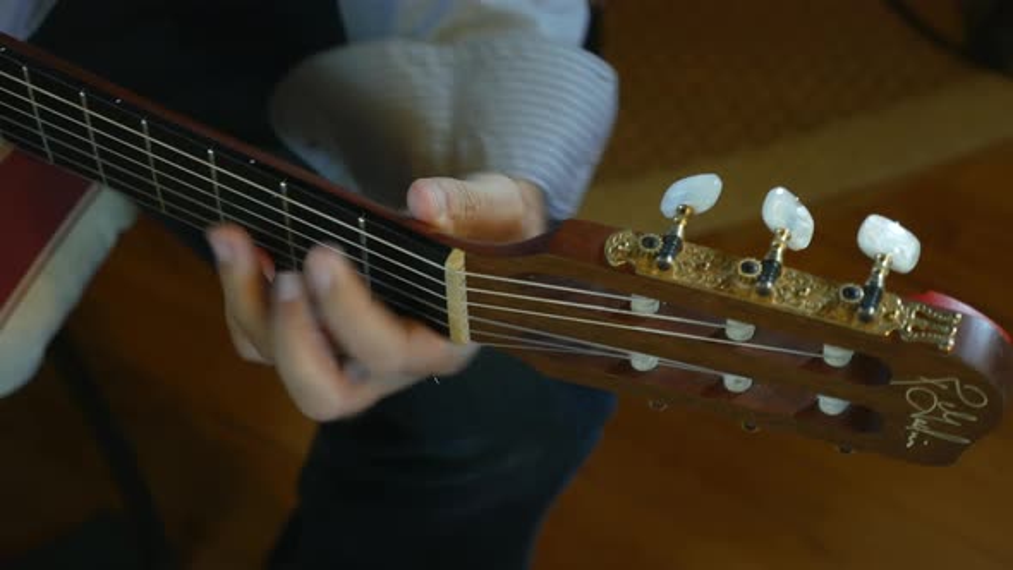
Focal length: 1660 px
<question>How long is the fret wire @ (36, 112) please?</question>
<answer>about 0.05 metres</answer>
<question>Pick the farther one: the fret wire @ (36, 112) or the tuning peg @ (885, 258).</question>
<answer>the fret wire</answer>
